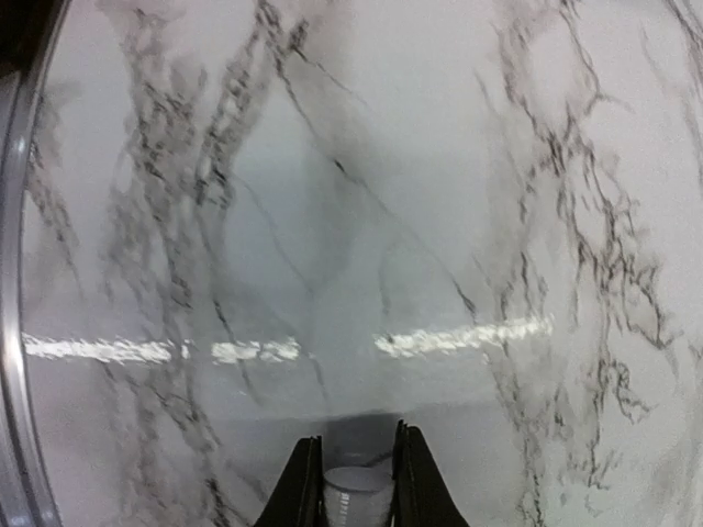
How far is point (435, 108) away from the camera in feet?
0.354

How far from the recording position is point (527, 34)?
11.1 centimetres

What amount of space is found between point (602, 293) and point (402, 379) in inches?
2.80

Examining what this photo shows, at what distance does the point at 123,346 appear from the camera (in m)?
0.100

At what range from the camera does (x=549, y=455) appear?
0.098m

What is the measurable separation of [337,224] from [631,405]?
0.119m

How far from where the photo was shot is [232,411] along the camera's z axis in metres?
0.099

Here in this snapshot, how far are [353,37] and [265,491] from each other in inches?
5.70

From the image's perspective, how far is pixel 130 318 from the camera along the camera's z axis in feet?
0.332

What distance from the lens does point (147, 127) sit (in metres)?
0.107

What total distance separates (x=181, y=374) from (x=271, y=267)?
0.042 metres

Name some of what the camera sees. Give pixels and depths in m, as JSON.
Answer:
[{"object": "small white ribbed cap", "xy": [357, 495], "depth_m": 0.075}]

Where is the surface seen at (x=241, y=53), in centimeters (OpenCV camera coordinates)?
(-3.4, -6.9, 10.9)

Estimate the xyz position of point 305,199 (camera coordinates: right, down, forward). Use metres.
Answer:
(-0.010, -0.017, 0.105)

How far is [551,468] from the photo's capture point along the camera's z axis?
9.8 cm
